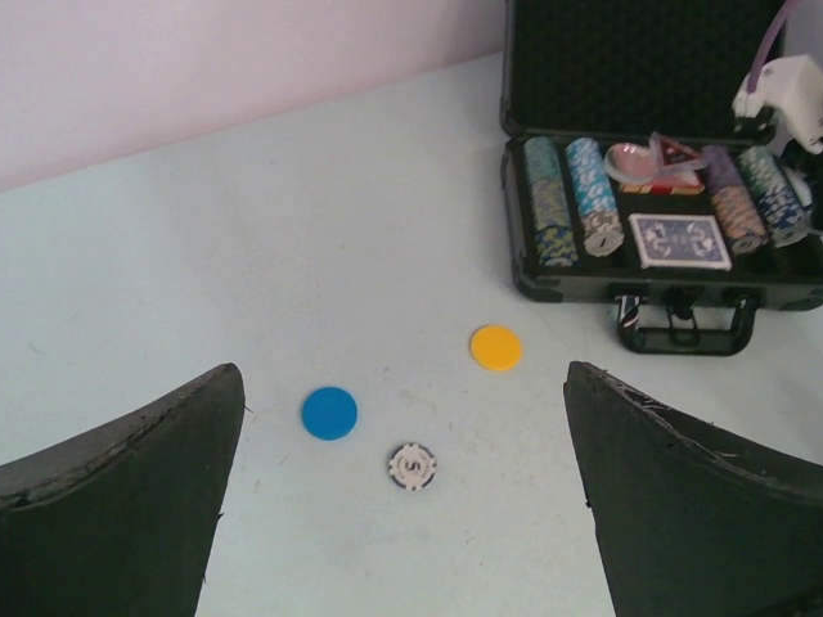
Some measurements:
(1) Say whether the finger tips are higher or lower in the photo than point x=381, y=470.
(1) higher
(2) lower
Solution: 1
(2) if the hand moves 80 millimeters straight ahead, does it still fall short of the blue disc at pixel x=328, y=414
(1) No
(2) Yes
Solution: 2
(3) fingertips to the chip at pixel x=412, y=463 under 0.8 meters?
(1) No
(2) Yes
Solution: 2
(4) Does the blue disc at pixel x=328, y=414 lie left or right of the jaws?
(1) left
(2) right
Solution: 1
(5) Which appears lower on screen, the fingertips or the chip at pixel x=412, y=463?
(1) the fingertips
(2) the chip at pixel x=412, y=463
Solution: 2
